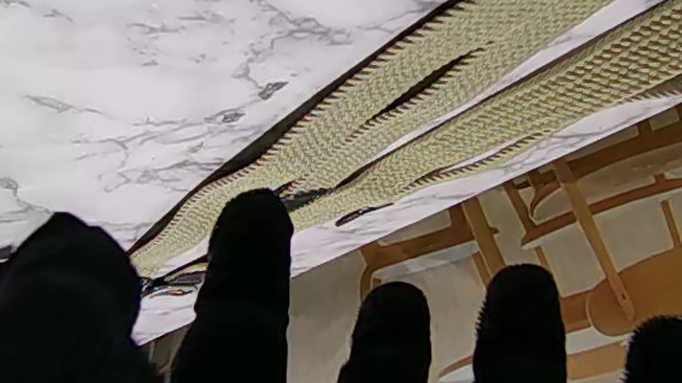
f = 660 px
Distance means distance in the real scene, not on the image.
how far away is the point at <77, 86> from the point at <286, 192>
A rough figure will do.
6 inches
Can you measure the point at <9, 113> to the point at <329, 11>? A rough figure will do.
5 inches
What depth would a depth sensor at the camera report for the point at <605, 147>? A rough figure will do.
24 inches
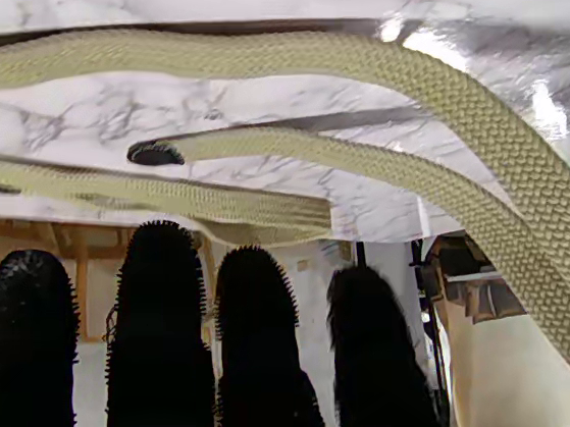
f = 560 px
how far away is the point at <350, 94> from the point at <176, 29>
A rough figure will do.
5 inches
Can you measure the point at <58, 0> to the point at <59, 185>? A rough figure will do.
9 inches
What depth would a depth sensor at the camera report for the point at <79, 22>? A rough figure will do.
9 inches
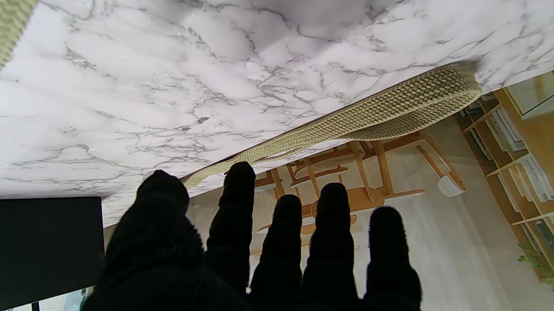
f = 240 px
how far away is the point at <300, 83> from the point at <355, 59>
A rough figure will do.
2 inches
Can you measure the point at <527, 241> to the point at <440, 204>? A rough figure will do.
7 inches
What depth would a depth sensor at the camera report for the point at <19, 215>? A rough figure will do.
13 inches
